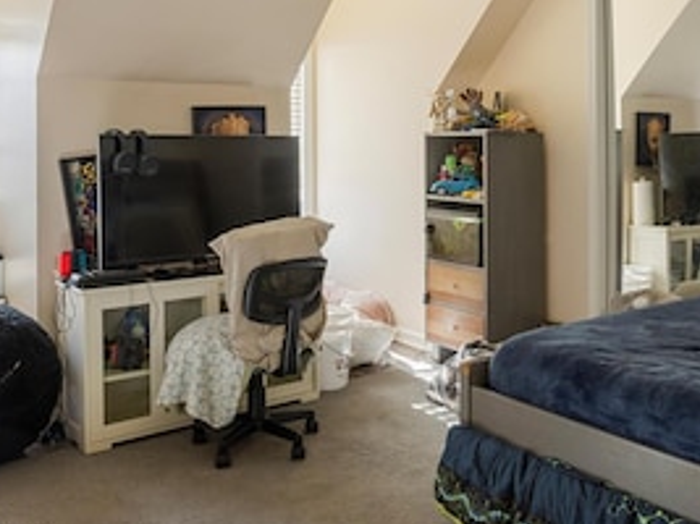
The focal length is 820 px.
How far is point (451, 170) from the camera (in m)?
4.609
